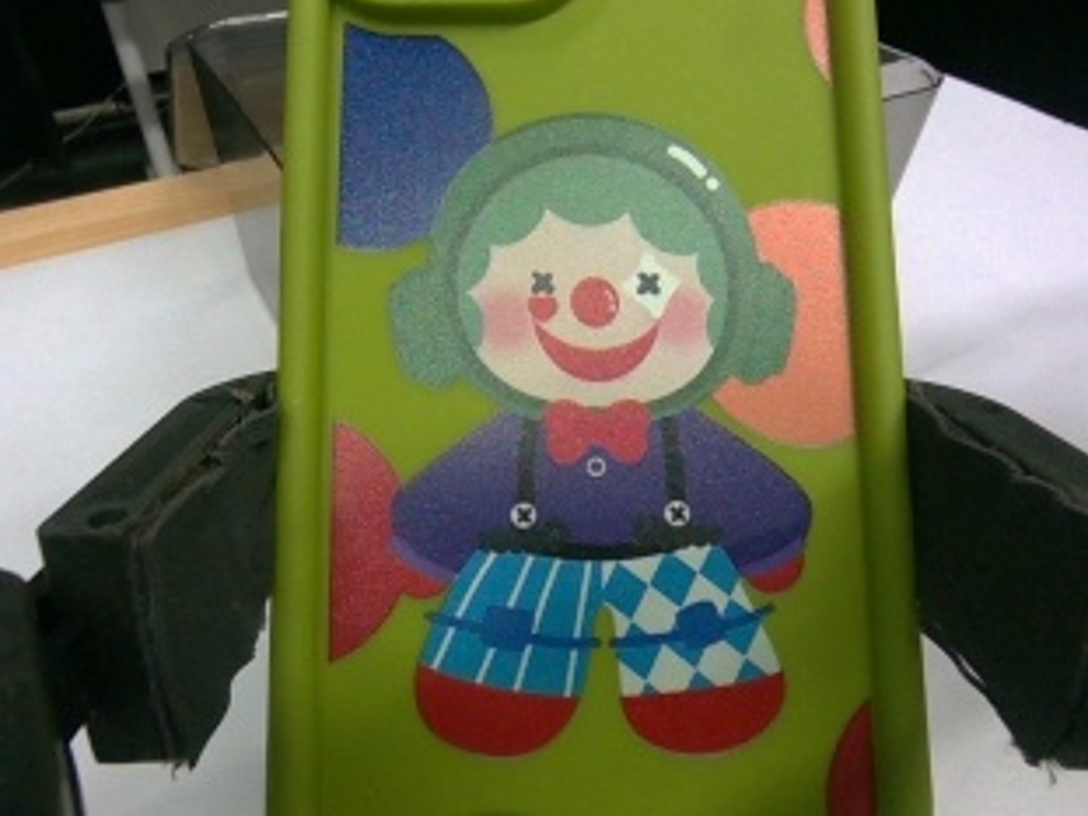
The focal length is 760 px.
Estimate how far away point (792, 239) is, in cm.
8.7
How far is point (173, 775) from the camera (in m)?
0.182
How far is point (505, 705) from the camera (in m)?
0.083
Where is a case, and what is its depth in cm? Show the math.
Location: (596, 411)
Edge pixels: (281, 395), (900, 395)
Apparent span = 900 − 281 = 619 px
Real span ≈ 6.8 cm
Distance from the camera = focal length × real span ÷ apparent span = 760 × 6.8 ÷ 619 = 8.3 cm
